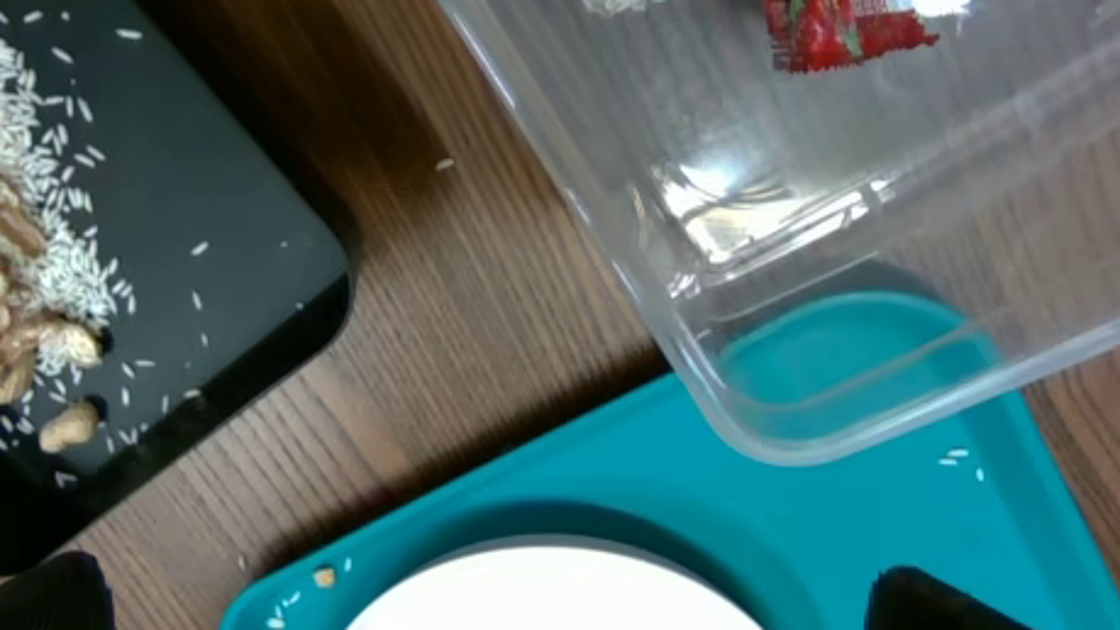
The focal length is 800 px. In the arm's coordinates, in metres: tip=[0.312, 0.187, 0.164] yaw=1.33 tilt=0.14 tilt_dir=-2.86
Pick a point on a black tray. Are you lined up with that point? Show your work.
Black tray: at (186, 189)
Where the gripper would land: (526, 248)
Error right in the picture ≈ -0.111 m
Error up in the picture ≈ 0.017 m
Picture right, in the arm's axes = (cos(yaw), sin(yaw)) = (cos(1.33), sin(1.33)) = (0.238, 0.971)
Picture up, in the arm's axes = (-sin(yaw), cos(yaw)) = (-0.971, 0.238)
Move = error right × picture right + error up × picture up = -0.111 × (0.238, 0.971) + 0.017 × (-0.971, 0.238) = (-0.043, -0.104) m
New position = tip + move = (0.312, 0.187) + (-0.043, -0.104) = (0.269, 0.083) m
Length of the move = √((-0.043)² + (-0.104)²) = 0.113 m
Lined up (within 0.02 m)? 0.113 ≥ 0.02, so no
